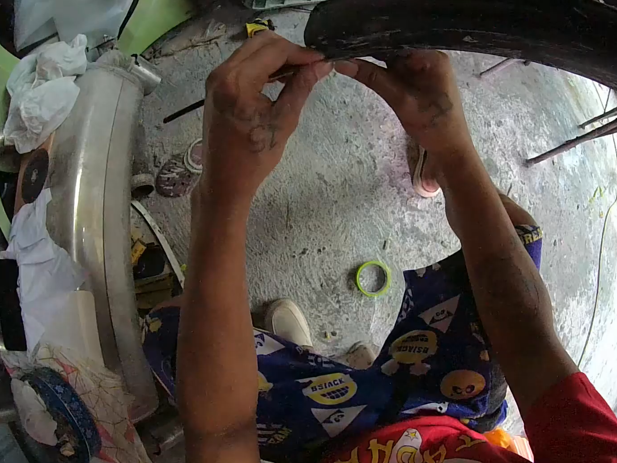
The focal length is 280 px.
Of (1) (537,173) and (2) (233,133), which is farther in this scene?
(1) (537,173)

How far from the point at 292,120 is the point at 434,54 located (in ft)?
0.409

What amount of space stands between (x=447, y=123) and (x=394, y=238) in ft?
1.801

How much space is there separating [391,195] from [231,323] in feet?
2.027

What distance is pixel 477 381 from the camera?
0.305 metres

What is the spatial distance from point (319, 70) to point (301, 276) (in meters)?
0.560

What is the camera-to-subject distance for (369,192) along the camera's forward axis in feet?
2.370

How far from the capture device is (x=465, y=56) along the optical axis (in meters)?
0.808

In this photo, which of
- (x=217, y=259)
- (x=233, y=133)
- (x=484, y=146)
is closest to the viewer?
(x=233, y=133)

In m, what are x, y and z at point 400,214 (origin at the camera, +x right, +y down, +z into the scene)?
(0.252, -0.046, 0.726)

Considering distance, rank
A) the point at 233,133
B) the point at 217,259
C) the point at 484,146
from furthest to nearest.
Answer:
the point at 484,146 → the point at 217,259 → the point at 233,133

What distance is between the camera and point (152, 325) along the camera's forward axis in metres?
0.266

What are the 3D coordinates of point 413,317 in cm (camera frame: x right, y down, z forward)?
(15.8, 13.3, 38.6)

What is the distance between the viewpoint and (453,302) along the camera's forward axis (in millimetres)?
323

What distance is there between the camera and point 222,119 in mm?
168

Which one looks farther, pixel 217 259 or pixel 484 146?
pixel 484 146

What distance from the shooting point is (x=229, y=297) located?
21.1 centimetres

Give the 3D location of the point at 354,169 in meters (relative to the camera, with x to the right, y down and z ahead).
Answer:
(0.124, -0.167, 0.725)

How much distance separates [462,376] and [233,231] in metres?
0.370

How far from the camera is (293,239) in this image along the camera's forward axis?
703mm

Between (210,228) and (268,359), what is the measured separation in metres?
0.199

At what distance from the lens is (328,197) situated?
71.1 centimetres
